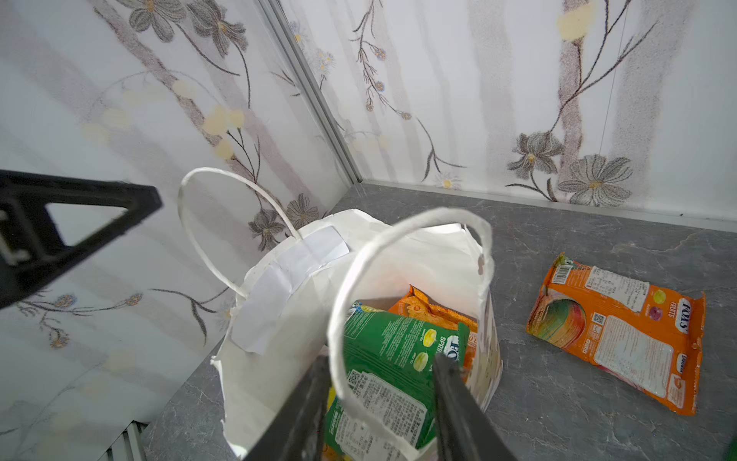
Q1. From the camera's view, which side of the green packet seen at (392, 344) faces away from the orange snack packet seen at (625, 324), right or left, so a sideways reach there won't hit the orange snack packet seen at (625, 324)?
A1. left

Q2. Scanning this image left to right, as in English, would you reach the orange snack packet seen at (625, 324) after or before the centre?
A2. after

